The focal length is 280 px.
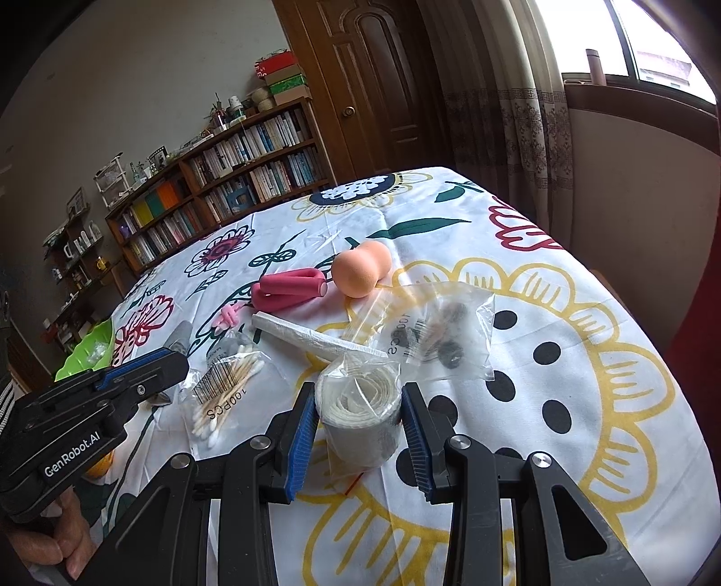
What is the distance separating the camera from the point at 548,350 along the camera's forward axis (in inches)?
5.51

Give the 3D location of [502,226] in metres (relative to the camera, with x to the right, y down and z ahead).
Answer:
(0.145, -0.095, 0.252)

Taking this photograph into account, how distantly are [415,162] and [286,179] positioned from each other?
82.1cm

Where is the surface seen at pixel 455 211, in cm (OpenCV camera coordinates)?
(11.0, -12.5, 30.0)

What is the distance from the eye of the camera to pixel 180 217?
1460 mm

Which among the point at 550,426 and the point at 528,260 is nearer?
the point at 550,426

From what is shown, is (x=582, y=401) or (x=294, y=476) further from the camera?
(x=582, y=401)

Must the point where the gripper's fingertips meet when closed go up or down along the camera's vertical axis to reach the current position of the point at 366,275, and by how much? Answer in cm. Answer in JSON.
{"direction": "up", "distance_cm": 6.8}

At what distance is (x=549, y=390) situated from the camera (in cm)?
12.3

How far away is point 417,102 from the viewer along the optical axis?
134.2cm

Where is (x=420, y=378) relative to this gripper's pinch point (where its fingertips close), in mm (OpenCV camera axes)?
(32, -1, 26)

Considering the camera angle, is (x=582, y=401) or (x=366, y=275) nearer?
(x=582, y=401)

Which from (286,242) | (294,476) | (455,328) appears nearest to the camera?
(294,476)

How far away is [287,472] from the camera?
0.069 m

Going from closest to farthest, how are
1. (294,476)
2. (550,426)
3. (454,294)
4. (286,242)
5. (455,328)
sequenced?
1. (294,476)
2. (550,426)
3. (455,328)
4. (454,294)
5. (286,242)

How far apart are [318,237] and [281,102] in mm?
1398

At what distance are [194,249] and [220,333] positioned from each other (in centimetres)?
36.9

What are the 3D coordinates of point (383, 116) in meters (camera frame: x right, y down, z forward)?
(0.128, -1.246, 1.392)

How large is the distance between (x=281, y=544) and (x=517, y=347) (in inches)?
6.78

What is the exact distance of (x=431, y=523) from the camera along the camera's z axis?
0.096 metres

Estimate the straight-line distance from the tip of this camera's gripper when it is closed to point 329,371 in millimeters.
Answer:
26

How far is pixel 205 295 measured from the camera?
30.8 cm

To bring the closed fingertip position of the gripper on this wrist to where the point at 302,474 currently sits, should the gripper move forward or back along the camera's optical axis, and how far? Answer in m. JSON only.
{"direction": "back", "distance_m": 0.049}

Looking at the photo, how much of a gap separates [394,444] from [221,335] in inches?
7.87

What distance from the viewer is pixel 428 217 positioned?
0.301 metres

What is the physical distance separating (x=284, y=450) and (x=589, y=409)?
148mm

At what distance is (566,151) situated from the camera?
0.763 metres
